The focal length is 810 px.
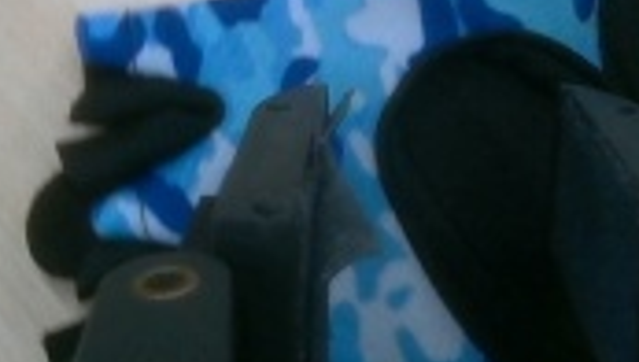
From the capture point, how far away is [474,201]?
0.357 feet

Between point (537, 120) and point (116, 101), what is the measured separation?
0.060 meters

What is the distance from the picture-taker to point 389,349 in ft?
0.351

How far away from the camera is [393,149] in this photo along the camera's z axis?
0.370 ft

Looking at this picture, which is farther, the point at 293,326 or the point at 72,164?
the point at 72,164

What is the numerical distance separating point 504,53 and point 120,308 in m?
0.073

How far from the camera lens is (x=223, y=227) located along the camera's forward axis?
7.3 cm

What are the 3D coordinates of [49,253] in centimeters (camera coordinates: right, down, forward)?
(-3.9, 1.0, 12.0)

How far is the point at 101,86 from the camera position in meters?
0.117

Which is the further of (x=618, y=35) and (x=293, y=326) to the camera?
(x=618, y=35)

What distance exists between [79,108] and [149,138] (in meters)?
0.013

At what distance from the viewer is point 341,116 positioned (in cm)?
11.5

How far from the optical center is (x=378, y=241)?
11.0cm

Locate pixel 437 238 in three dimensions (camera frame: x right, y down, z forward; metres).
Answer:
(0.016, 0.008, 0.110)

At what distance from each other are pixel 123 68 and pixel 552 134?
6.1 centimetres

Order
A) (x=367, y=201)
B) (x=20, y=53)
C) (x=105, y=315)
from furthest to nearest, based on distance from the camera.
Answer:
(x=20, y=53) > (x=367, y=201) > (x=105, y=315)

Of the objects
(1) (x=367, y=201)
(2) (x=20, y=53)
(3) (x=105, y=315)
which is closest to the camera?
(3) (x=105, y=315)

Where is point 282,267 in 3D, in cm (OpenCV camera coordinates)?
(-0.3, 0.8, 7.3)

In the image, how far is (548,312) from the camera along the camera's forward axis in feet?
0.326

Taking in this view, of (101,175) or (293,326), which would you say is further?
(101,175)

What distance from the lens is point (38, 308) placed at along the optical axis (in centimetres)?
12.2

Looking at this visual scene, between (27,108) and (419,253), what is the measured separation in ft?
0.214
